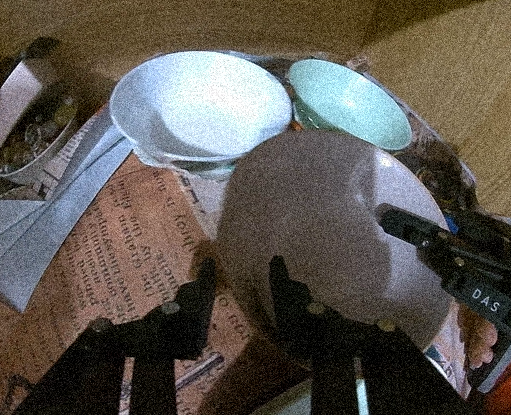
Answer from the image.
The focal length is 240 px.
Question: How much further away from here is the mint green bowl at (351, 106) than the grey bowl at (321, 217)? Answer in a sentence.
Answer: The depth offset of the mint green bowl at (351, 106) relative to the grey bowl at (321, 217) is 88 millimetres.

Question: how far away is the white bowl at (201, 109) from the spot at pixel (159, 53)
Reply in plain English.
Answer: Straight-line distance, the spot at pixel (159, 53) to the white bowl at (201, 109): 82 millimetres.

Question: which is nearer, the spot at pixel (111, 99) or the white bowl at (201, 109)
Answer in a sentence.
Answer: Comparing the spot at pixel (111, 99) and the white bowl at (201, 109), the smaller distance from the camera belongs to the spot at pixel (111, 99).

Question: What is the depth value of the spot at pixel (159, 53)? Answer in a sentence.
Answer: The distance from the camera to the spot at pixel (159, 53) is 192 millimetres.

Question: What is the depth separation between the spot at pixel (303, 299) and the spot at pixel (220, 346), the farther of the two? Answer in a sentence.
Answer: From the viewpoint, the spot at pixel (220, 346) is farther than the spot at pixel (303, 299) by approximately 35 millimetres.

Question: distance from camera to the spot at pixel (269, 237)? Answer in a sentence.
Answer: Along the camera's viewing axis, the spot at pixel (269, 237) is 149 millimetres out.

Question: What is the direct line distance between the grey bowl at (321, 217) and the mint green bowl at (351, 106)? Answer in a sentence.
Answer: The vector from the grey bowl at (321, 217) to the mint green bowl at (351, 106) has a length of 176 millimetres.

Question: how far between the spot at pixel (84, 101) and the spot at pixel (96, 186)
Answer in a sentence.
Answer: The 3D distance between the spot at pixel (84, 101) and the spot at pixel (96, 186) comes to 108 millimetres.

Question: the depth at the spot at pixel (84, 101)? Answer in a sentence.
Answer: From the viewpoint of this photo, the spot at pixel (84, 101) is 177 millimetres away.

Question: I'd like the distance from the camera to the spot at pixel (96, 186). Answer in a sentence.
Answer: The spot at pixel (96, 186) sits 154 millimetres from the camera.

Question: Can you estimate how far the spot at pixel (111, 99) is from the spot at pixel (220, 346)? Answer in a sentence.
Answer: The vector from the spot at pixel (220, 346) to the spot at pixel (111, 99) has a length of 184 millimetres.

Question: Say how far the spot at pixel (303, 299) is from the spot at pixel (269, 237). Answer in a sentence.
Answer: The estimated distance from the spot at pixel (269, 237) to the spot at pixel (303, 299) is 68 millimetres.

